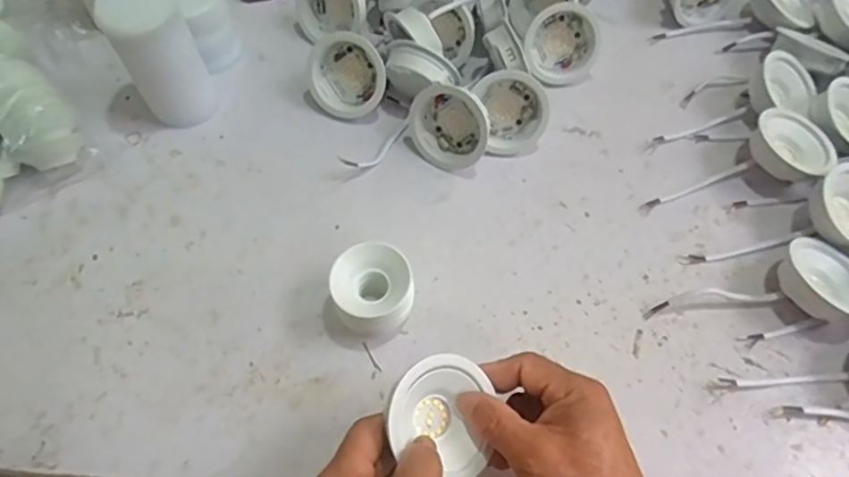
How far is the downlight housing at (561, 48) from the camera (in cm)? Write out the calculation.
Endpoints: (562, 2), (562, 86)
Real size ≈ 8.0 cm
Size in the image = 86 - 2 = 84 px
Focal length ≈ 610 px
Distance from the camera = focal length × real size / size in the image = 610 × 8.0 / 84 = 58.1 cm
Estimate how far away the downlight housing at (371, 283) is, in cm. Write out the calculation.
Endpoints: (371, 241), (371, 336)
Real size ≈ 6.9 cm
Size in the image = 336 - 241 = 95 px
Distance from the camera = focal length × real size / size in the image = 610 × 6.9 / 95 = 44.3 cm
